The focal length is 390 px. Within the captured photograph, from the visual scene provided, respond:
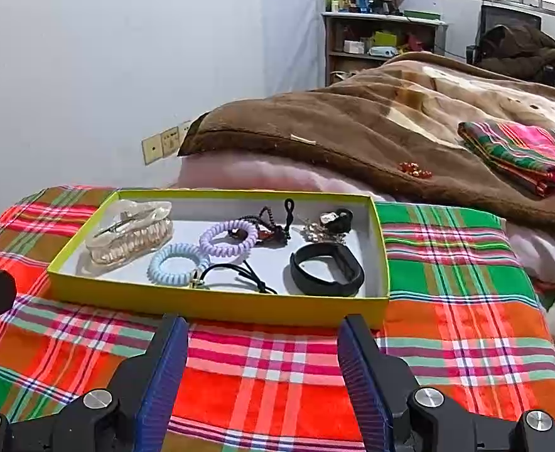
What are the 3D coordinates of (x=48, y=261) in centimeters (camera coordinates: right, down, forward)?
(-23.5, 3.6, 34.8)

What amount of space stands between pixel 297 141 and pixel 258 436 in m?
0.437

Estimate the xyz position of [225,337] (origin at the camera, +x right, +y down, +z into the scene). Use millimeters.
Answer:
(-38, 81, 271)

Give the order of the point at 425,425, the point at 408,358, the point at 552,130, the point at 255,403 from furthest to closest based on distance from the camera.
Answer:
the point at 552,130 > the point at 408,358 > the point at 255,403 > the point at 425,425

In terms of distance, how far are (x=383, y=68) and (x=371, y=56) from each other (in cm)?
121.1

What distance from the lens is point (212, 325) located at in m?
0.280

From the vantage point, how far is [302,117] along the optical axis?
628mm

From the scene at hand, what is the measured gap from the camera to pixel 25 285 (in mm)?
312

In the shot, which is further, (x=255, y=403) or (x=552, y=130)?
(x=552, y=130)

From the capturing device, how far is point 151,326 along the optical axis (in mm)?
278

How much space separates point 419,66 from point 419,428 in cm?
160.4

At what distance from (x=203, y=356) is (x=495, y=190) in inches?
19.55

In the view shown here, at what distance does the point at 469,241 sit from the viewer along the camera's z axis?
0.364 metres

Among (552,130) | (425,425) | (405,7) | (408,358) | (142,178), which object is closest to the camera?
(425,425)

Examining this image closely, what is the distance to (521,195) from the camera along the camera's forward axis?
51.3 cm

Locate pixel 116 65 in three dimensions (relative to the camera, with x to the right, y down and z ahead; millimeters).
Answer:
(-500, -506, 1063)

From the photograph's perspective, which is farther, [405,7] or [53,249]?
[405,7]

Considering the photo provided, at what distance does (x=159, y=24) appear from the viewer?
3.788 feet

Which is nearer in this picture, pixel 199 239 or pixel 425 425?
pixel 425 425

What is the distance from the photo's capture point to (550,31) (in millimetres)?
1762

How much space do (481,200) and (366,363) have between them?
1.561 feet

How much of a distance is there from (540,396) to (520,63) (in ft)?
7.189

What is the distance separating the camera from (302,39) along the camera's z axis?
6.552 ft
